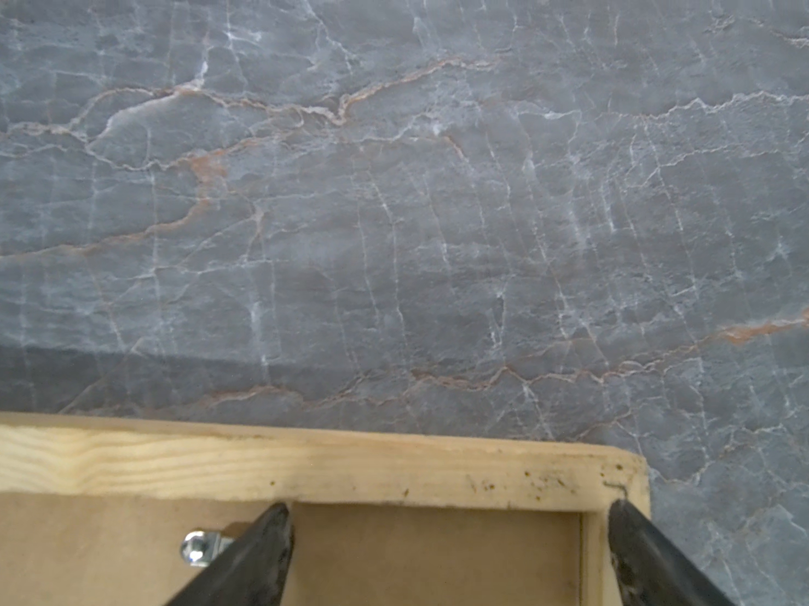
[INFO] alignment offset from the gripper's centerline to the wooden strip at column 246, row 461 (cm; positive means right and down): [-5, -2]
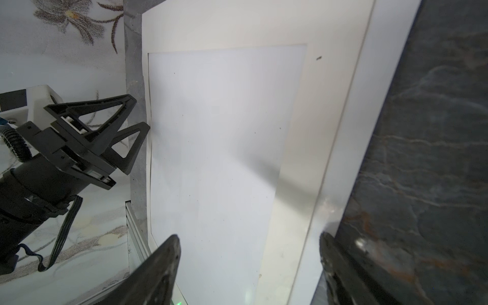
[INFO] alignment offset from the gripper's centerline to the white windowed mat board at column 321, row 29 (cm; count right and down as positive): [4, -10]
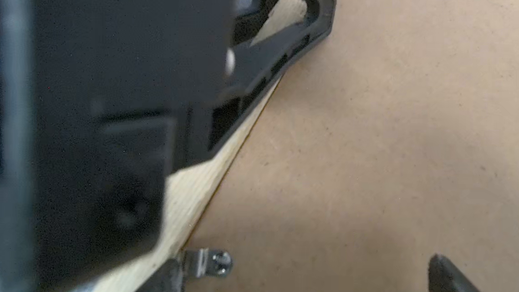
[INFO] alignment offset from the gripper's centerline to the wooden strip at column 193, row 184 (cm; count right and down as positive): [-4, -1]
